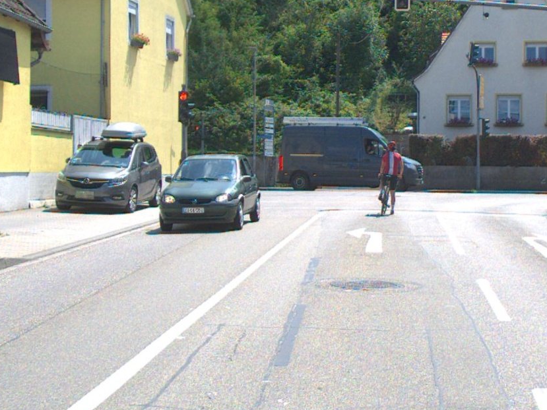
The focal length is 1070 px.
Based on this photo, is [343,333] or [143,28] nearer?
[343,333]

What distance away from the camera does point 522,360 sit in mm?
8166

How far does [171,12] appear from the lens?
36.9 metres

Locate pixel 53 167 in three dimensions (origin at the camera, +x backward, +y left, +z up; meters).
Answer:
(-26.79, 5.49, 0.90)

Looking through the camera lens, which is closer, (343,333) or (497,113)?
(343,333)

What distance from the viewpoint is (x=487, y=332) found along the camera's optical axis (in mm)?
9331

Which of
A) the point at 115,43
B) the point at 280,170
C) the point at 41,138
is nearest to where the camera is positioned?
the point at 41,138

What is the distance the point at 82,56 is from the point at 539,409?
85.1 feet

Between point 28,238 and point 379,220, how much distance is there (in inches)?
322

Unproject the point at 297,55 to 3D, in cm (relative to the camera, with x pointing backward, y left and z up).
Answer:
(-7365, -167, 994)

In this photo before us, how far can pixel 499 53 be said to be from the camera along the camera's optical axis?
54.7 meters

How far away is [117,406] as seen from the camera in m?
6.85

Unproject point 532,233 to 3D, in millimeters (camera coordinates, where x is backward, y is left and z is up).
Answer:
(-20605, -5050, -528)

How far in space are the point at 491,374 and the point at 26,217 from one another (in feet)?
55.7

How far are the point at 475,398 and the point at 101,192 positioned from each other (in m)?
18.6

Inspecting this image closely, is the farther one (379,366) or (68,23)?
(68,23)

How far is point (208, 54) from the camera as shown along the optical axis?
193 ft

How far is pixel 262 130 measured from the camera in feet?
181

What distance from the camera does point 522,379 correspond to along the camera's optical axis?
746 cm

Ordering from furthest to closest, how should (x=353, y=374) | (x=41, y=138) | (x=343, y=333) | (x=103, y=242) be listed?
(x=41, y=138) → (x=103, y=242) → (x=343, y=333) → (x=353, y=374)

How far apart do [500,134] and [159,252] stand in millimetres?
35731

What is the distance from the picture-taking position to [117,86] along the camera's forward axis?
103ft

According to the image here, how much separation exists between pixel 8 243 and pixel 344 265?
5.92 metres
